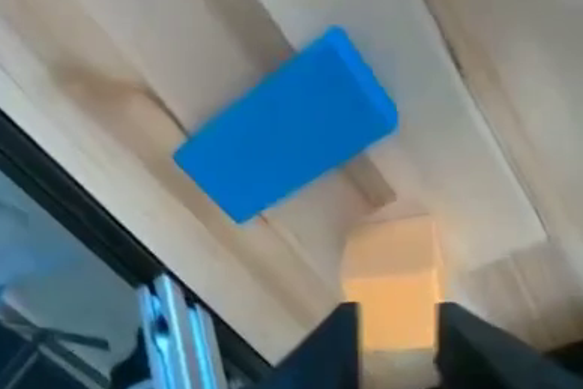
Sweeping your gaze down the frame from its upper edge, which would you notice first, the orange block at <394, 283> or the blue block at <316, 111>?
the blue block
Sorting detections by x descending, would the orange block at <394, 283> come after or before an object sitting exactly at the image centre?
before
